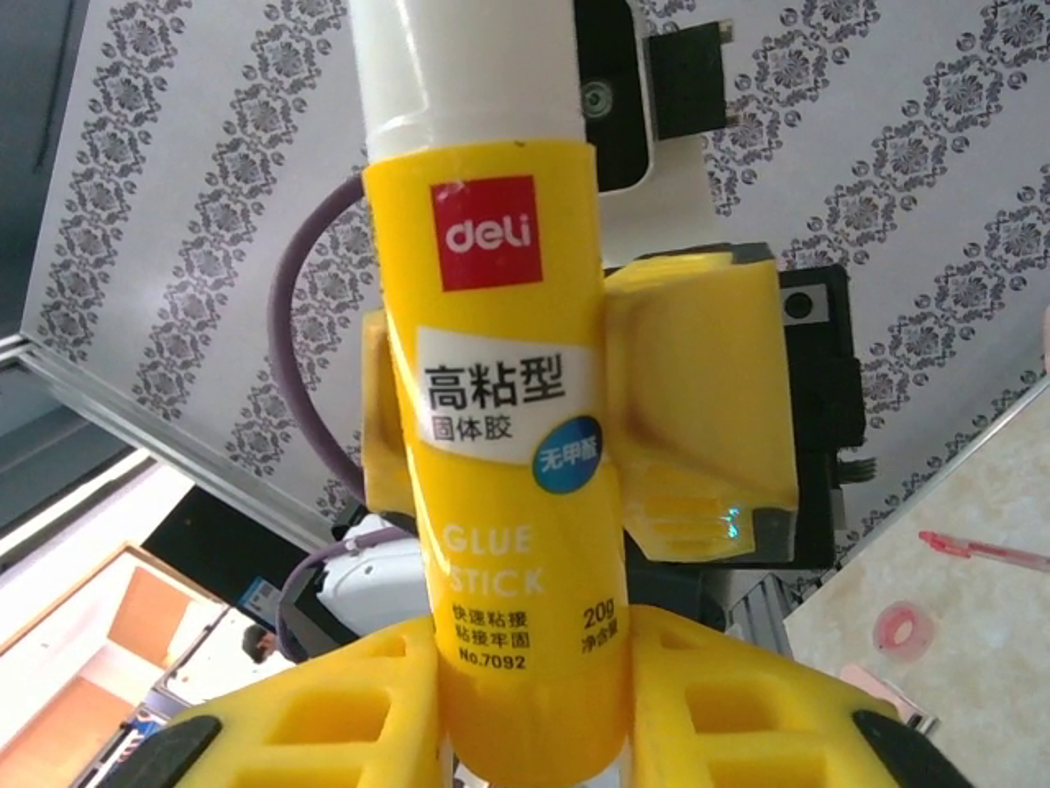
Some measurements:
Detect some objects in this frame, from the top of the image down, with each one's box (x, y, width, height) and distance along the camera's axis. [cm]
- red pen: [919, 530, 131, 43]; 55.3 cm
- pink tape roll: [873, 601, 62, 61]; 53.7 cm

